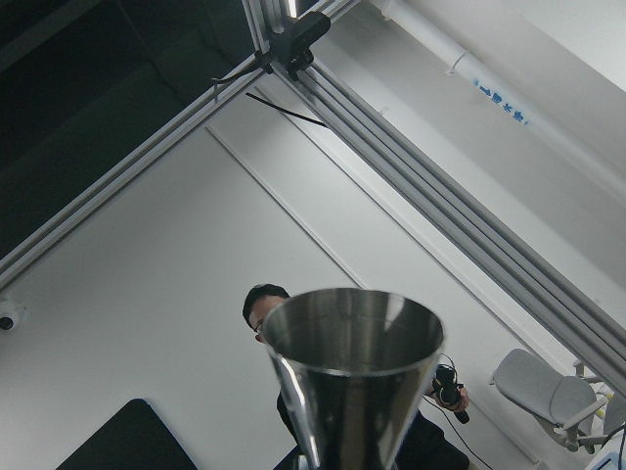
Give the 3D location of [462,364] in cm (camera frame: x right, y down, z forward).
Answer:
(78.2, 66.9, 239.3)

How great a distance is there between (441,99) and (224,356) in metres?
2.01

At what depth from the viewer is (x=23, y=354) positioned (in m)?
2.54

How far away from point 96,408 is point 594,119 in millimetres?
2966

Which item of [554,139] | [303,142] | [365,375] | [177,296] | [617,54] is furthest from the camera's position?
[303,142]

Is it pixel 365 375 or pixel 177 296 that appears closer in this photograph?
pixel 365 375

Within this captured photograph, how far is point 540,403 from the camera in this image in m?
1.90

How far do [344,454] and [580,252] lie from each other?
2.77 meters

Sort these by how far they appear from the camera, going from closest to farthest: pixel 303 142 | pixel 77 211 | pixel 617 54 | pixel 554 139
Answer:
pixel 77 211 < pixel 617 54 < pixel 554 139 < pixel 303 142

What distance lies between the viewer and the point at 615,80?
6.725 ft

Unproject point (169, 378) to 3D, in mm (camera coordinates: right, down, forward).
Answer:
(-774, 758, 2449)

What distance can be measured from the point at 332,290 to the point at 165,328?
2.50 m

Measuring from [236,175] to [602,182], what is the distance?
1.98 m

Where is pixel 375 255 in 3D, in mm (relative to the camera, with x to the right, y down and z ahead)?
(350, 100, 2587)

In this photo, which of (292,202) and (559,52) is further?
(292,202)

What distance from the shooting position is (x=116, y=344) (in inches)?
99.18

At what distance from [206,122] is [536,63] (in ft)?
6.79

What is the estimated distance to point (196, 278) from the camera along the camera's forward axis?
102.33 inches

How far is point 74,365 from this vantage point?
2501 millimetres

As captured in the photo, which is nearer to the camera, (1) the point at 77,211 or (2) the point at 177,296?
(1) the point at 77,211

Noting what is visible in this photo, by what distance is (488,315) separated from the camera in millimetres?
2452

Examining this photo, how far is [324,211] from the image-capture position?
8.777 ft

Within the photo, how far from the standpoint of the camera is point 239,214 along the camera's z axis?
8.835ft
